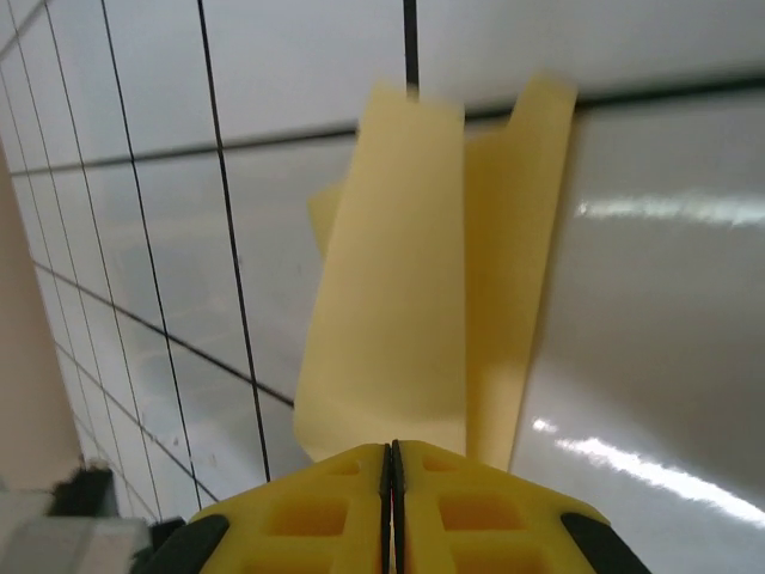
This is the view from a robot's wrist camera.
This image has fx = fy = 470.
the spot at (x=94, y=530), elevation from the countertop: 8.0 centimeters
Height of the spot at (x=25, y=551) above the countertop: 9.0 centimeters
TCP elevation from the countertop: 3.5 centimeters
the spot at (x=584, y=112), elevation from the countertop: 0.0 centimeters
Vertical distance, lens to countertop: 9.1 centimeters
